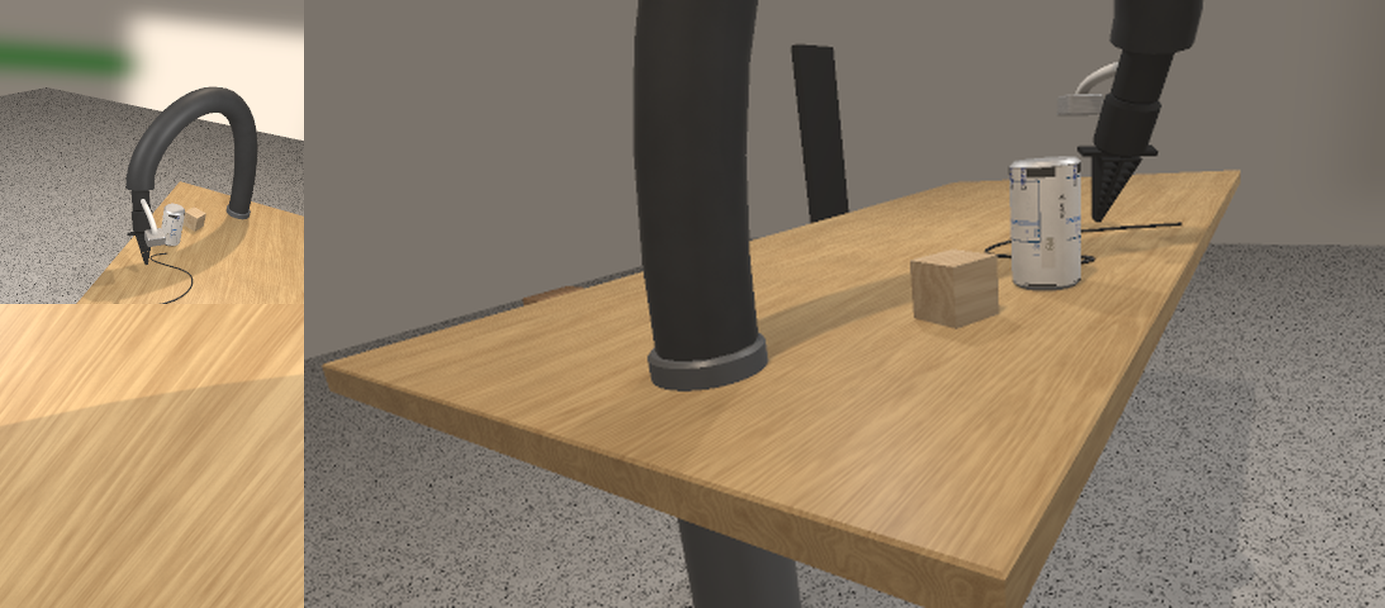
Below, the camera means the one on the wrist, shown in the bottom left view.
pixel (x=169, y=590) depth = 0.159 m
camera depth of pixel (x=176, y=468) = 0.156 m
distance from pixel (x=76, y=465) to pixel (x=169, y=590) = 0.050 m
